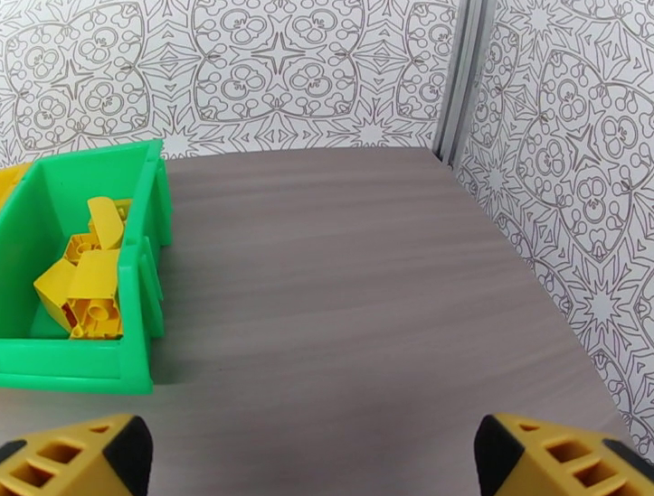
> The point at [441, 170] — depth (mm)?
about 410mm
> How far away from the viewer does the point at [177, 153] sit (mm)?
about 410mm
> Who's farther from the camera here, the point at [459, 46] or the point at [169, 49]?
the point at [459, 46]
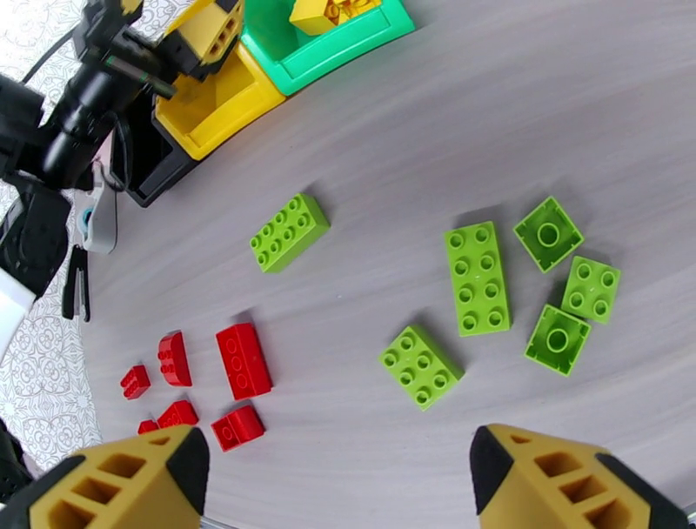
> The point at [59, 347] — depth (mm)?
about 619mm
> How far away from the viewer does the point at [386, 211] sit (mm)?
about 255mm
> Who's farther from the camera here, the point at [559, 137] or the point at [310, 489]?
the point at [310, 489]
